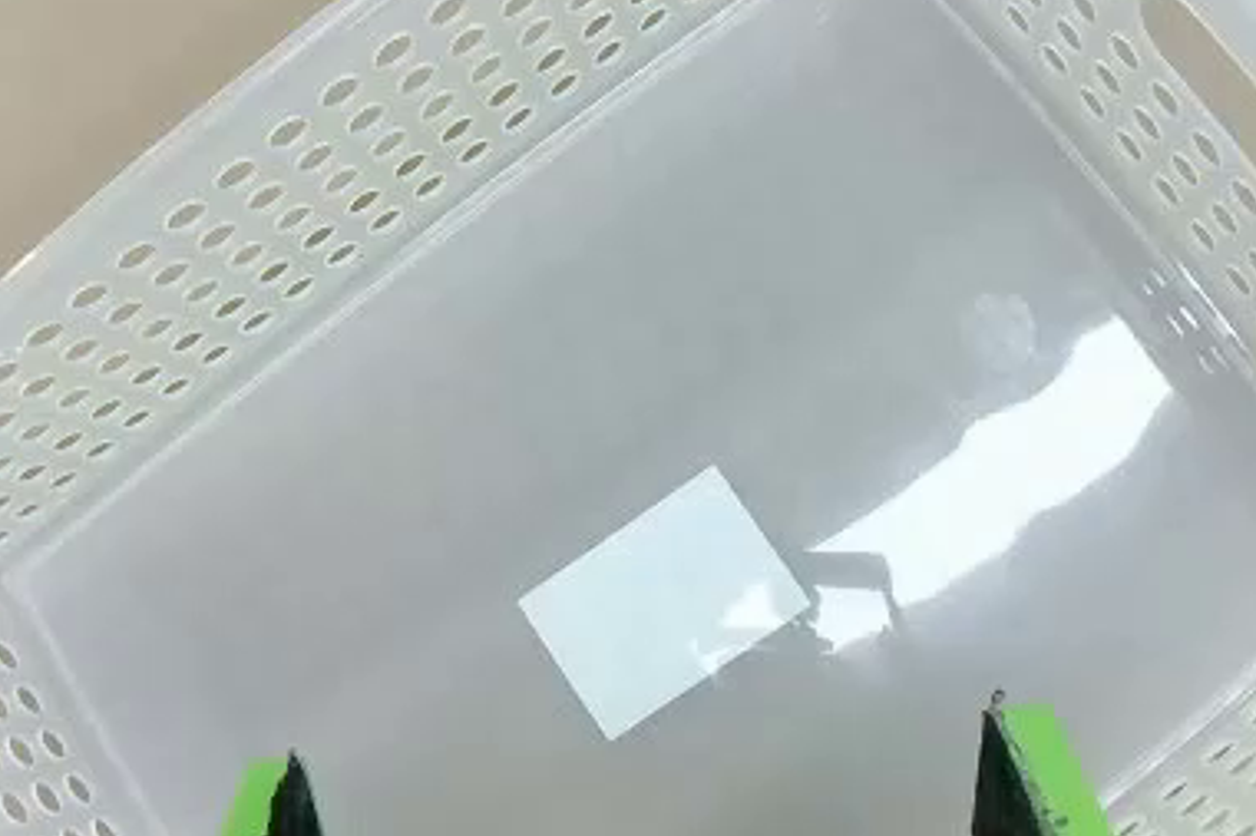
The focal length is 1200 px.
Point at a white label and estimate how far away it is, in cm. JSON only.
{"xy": [662, 603], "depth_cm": 24.4}
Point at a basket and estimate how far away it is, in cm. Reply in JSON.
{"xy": [543, 14], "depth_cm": 22.0}
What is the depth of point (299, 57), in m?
0.188
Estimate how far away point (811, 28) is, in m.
0.258
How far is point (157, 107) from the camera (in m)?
0.266
